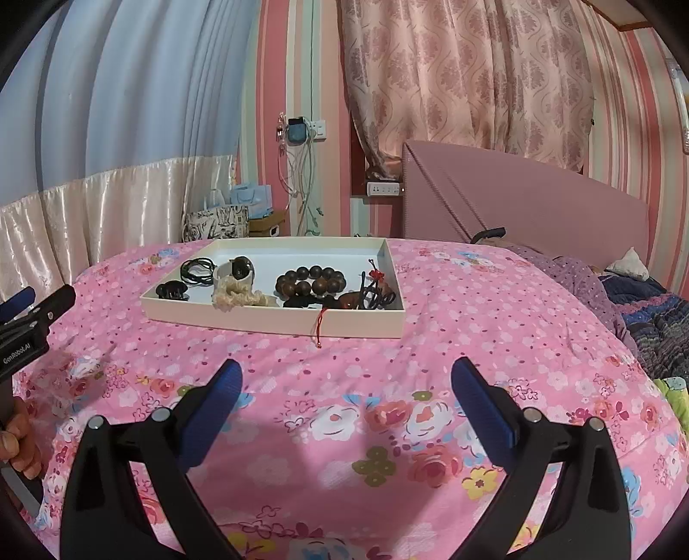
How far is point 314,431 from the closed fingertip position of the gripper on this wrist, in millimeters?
79

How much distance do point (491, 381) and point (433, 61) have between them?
4.157 feet

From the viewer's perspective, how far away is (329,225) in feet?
3.993

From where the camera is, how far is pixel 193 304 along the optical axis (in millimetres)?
263

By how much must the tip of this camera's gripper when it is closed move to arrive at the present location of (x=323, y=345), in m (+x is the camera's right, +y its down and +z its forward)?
(-0.022, 0.025, 0.127)

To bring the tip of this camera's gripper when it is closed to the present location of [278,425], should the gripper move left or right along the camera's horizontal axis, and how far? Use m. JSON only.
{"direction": "left", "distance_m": 0.049}

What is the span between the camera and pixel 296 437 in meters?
0.159

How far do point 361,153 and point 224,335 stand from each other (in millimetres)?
1039

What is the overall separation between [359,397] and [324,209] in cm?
108.3

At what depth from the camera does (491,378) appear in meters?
0.199

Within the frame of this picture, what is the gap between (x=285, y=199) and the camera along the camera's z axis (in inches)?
46.49

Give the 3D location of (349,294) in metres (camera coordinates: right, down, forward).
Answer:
(0.006, 0.014, 0.327)

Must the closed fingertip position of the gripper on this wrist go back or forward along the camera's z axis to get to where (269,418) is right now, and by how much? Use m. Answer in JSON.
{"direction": "forward", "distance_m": 0.044}

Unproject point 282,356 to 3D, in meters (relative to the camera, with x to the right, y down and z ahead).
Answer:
(-0.059, 0.069, 0.240)

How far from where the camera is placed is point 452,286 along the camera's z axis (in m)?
0.346

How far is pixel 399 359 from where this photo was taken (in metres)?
0.233

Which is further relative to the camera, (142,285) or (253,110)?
(253,110)

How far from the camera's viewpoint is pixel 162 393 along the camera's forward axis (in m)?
0.179

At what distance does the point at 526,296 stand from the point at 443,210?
31.03 inches

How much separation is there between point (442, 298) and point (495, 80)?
1.201 m

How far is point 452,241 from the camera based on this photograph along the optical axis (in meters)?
1.062

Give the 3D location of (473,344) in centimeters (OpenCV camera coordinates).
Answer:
(13.0, 6.3, 24.3)

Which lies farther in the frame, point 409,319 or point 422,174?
point 422,174

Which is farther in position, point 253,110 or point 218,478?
point 253,110

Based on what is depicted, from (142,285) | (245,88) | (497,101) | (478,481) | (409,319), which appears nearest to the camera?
(478,481)

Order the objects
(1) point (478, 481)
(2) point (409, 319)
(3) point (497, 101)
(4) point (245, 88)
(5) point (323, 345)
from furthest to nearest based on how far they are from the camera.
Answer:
(4) point (245, 88), (3) point (497, 101), (2) point (409, 319), (5) point (323, 345), (1) point (478, 481)

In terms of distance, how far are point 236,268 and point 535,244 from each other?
128.8cm
